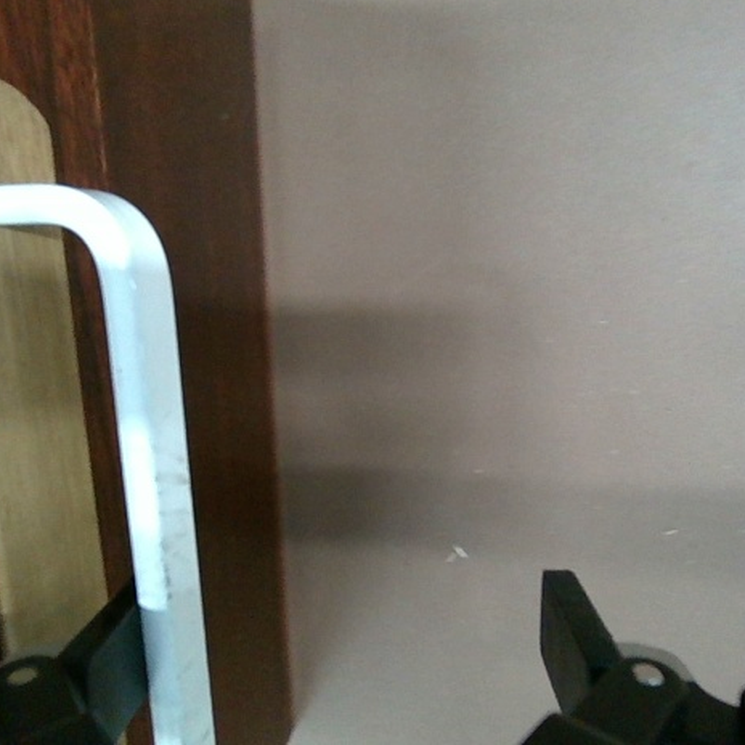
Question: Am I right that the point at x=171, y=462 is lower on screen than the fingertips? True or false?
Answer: False.

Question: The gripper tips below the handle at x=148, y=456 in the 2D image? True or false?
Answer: True.

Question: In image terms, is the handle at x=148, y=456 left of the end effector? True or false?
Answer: True

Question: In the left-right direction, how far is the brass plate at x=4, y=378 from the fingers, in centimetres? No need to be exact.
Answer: Roughly 7 centimetres to the left for the brass plate at x=4, y=378.

